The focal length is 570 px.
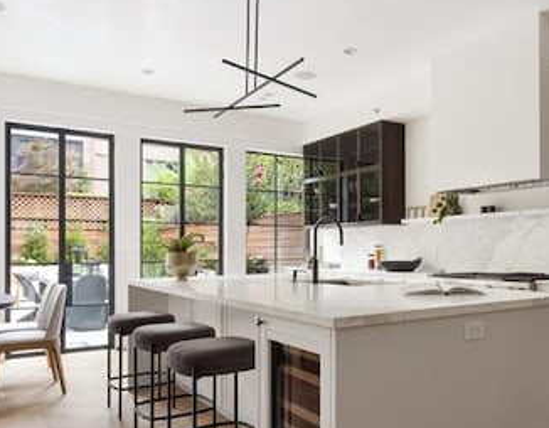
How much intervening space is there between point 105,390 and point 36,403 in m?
0.49

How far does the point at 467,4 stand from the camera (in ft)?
12.8

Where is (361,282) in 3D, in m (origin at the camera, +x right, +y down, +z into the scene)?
(0.54, 0.42, 3.47)

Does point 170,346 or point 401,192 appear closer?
point 170,346

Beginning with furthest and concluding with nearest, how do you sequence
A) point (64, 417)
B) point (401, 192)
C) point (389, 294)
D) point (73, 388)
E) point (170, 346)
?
1. point (401, 192)
2. point (73, 388)
3. point (64, 417)
4. point (170, 346)
5. point (389, 294)

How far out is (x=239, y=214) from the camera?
7134 mm

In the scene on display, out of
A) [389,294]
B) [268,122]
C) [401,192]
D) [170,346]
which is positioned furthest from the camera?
[268,122]

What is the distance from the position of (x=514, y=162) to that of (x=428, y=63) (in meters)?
1.55

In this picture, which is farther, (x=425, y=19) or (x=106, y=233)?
(x=106, y=233)

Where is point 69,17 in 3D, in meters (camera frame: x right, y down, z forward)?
(-1.44, -1.42, 4.50)

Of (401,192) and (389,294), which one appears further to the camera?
(401,192)

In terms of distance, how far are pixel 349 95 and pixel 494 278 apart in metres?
2.93

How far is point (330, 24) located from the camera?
4.39 metres

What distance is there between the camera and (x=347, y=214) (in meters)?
6.50

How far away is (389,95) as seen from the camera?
600cm

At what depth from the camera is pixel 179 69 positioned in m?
5.69

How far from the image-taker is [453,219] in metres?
5.13

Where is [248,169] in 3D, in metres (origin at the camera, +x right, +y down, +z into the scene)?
(-0.28, -0.55, 7.29)

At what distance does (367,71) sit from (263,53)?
3.58 feet

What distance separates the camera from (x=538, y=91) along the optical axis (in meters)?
3.94

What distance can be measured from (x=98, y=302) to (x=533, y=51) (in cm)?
496

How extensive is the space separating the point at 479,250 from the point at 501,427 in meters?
3.02

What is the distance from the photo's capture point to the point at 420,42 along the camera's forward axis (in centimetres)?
470
